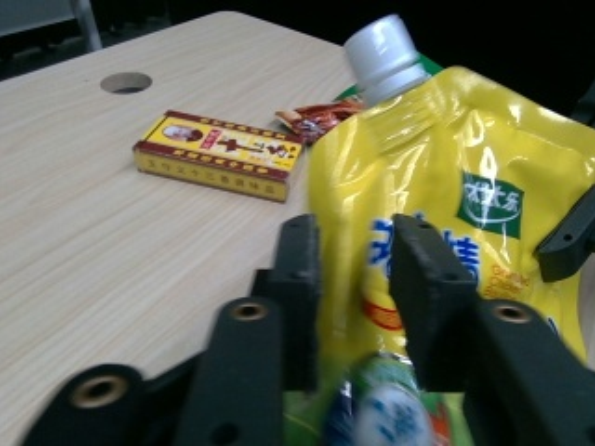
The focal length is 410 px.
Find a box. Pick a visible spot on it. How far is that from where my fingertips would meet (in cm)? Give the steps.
Where the fingertips would meet: pixel (354, 249), depth ≈ 11.4 cm
Box: pixel (205, 151), depth ≈ 30.9 cm
Ahead = object depth - fingertip depth = 30.9 - 11.4 = 19.5 cm
Right of the fingertips ≈ -9.7 cm
Down from the fingertips ≈ -6.2 cm
Total distance = √(ahead² + right² + down²) = √(19.5² + (-9.7)² + (-6.2)²) = 22.6 cm
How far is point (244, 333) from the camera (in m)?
0.064
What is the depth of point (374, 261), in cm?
11.2
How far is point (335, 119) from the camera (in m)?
0.377
